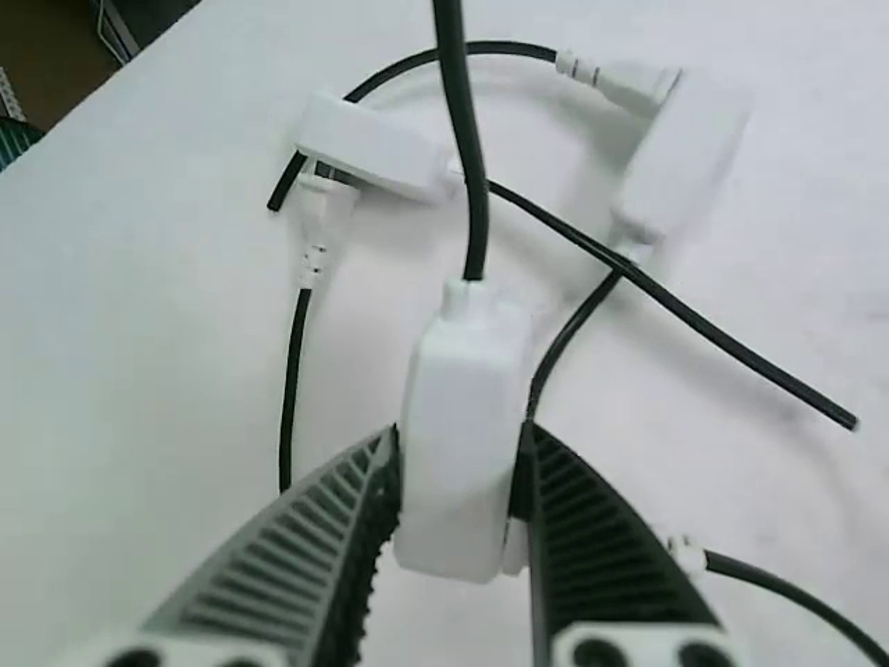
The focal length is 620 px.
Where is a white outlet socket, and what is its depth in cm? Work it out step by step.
Location: (459, 375)
Endpoints: (400, 421), (516, 438)
Size in the image = √((516 − 400)² + (438 − 421)²) = 117 px
Physical size ≈ 2.3 cm
Distance from the camera = focal length × physical size ÷ size in the image = 620 × 2.3 ÷ 117 = 12.2 cm
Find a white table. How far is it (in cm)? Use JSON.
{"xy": [127, 348], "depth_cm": 26.7}
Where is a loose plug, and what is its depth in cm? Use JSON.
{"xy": [327, 209], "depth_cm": 24.0}
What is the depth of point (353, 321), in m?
0.239
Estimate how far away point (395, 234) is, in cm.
23.8
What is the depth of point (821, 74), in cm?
20.5
